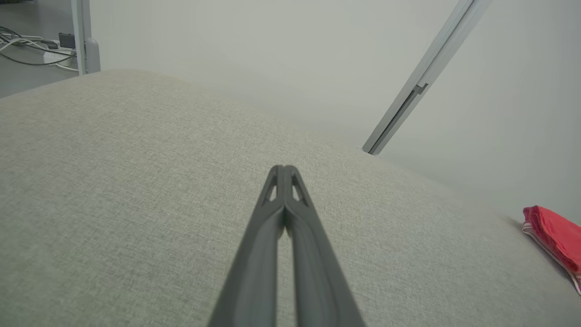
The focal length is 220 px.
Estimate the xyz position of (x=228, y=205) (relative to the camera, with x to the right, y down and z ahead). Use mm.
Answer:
(-61, 50, 221)

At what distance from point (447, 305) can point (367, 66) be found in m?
0.59

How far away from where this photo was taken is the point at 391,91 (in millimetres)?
667

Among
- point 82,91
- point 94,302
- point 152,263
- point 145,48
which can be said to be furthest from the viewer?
point 145,48

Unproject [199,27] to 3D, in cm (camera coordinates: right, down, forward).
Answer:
(-26.9, -38.1, 65.7)

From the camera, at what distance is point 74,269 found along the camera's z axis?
142 mm

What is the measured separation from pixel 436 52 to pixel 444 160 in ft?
1.19

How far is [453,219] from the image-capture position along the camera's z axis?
350 millimetres

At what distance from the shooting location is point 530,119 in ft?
2.10

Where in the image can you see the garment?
(553,236)

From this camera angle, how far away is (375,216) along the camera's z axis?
0.926ft

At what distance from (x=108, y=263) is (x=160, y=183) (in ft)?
0.26

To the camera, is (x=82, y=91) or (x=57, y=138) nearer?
(x=57, y=138)

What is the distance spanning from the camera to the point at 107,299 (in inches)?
5.38

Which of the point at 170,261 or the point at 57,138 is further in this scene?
the point at 57,138

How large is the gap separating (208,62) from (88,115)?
50.9 centimetres

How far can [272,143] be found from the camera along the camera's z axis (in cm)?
34.5

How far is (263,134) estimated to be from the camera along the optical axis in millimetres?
362
